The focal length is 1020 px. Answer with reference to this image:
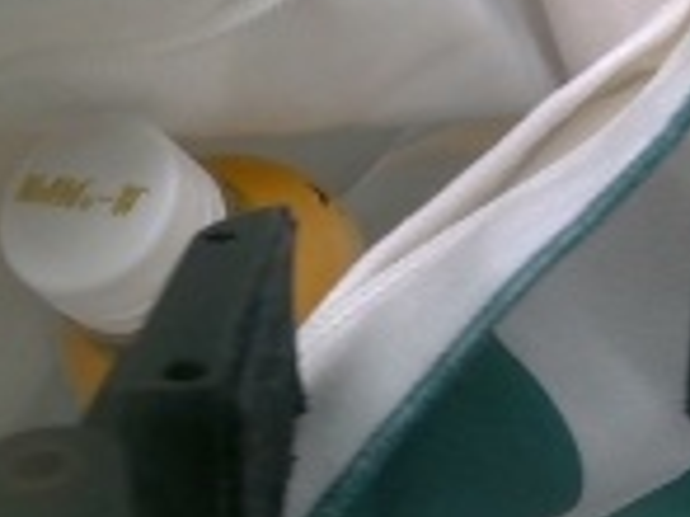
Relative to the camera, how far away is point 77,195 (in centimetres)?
15.0

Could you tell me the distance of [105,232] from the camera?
146 mm

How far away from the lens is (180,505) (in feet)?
0.249

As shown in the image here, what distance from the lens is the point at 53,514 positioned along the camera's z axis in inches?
2.51

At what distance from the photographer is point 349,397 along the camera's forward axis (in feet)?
0.372

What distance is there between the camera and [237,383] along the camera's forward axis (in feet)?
0.249

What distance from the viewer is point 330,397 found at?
0.378 feet
